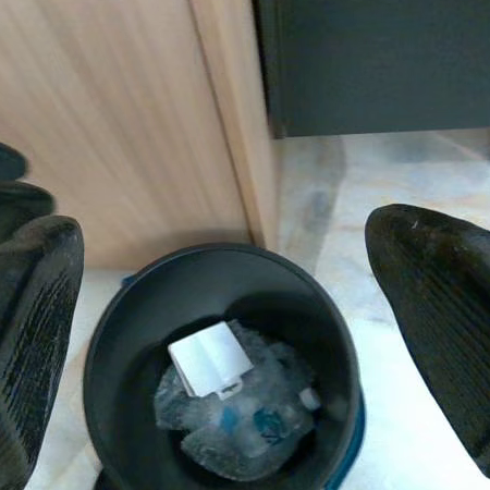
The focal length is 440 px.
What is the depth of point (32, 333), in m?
0.067
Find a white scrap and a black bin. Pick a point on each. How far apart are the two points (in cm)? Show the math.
White scrap: at (209, 363), depth ≈ 61.4 cm
Black bin: at (112, 404), depth ≈ 48.9 cm
Difference across the image ≈ 11.4 cm
Depth difference = 61.4 - 48.9 = 12.5 cm
Straight-line distance = sqrt(difference across the image^2 + depth difference^2) = sqrt(11.4^2 + 12.5^2) = 16.9 cm
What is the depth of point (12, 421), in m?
0.063
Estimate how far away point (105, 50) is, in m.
0.337
